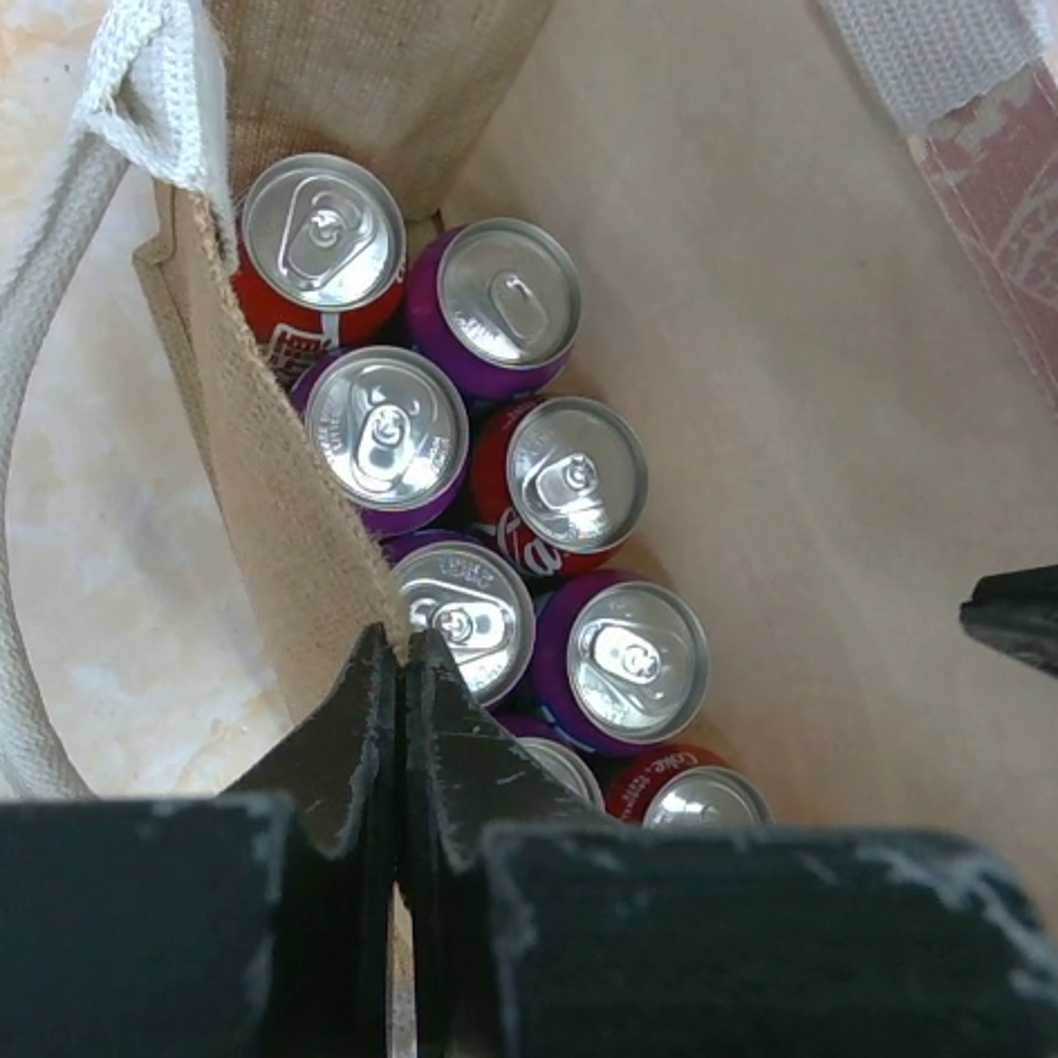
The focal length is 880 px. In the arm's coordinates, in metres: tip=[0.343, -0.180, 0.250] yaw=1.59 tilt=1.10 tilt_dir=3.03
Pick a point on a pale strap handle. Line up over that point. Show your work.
Pale strap handle: pixel (153, 99)
Going straight down, the gripper lands at: (284, 696)
Gap right in the image ≈ -0.045 m
Gap up in the image ≈ 0.081 m
Image right, in the arm's axes = (cos(yaw), sin(yaw)) = (cos(1.59), sin(1.59)) = (-0.019, 1.000)
Image up, in the arm's axes = (-sin(yaw), cos(yaw)) = (-1.000, -0.019)
Move = gap right · image right + gap up · image up = -0.045 · (-0.019, 1.000) + 0.081 · (-1.000, -0.019) = (-0.080, -0.047) m
Target = tip + move = (0.343, -0.180) + (-0.080, -0.047) = (0.263, -0.227) m
Distance to move = √((-0.080)² + (-0.047)²) = 0.093 m
Lined up before moving (within 0.02 m)? 0.093 ≥ 0.02, so no
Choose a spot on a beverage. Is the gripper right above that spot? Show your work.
Beverage: pixel (557, 469)
Going straight down, the gripper lands at: (284, 696)
Gap right in the image ≈ 0.076 m
Gap up in the image ≈ 0.071 m
Image right, in the arm's axes = (cos(yaw), sin(yaw)) = (cos(1.59), sin(1.59)) = (-0.019, 1.000)
Image up, in the arm's axes = (-sin(yaw), cos(yaw)) = (-1.000, -0.019)
Move = gap right · image right + gap up · image up = 0.076 · (-0.019, 1.000) + 0.071 · (-1.000, -0.019) = (-0.072, 0.075) m
Target = tip + move = (0.343, -0.180) + (-0.072, 0.075) = (0.271, -0.105) m
Distance to move = √((-0.072)² + 0.075²) = 0.104 m
Lined up (within 0.02 m)? 0.104 ≥ 0.02, so no
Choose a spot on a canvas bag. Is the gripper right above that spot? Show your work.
Canvas bag: pixel (393, 88)
Going straight down, the gripper lands at: (284, 696)
Gap right in the image ≈ 0.012 m
Gap up in the image ≈ 0.170 m
Image right, in the arm's axes = (cos(yaw), sin(yaw)) = (cos(1.59), sin(1.59)) = (-0.019, 1.000)
Image up, in the arm's axes = (-sin(yaw), cos(yaw)) = (-1.000, -0.019)
Move = gap right · image right + gap up · image up = 0.012 · (-0.019, 1.000) + 0.170 · (-1.000, -0.019) = (-0.170, 0.009) m
Target = tip + move = (0.343, -0.180) + (-0.170, 0.009) = (0.173, -0.171) m
Distance to move = √((-0.170)² + 0.009²) = 0.170 m
Lined up (within 0.02 m)? 0.170 ≥ 0.02, so no
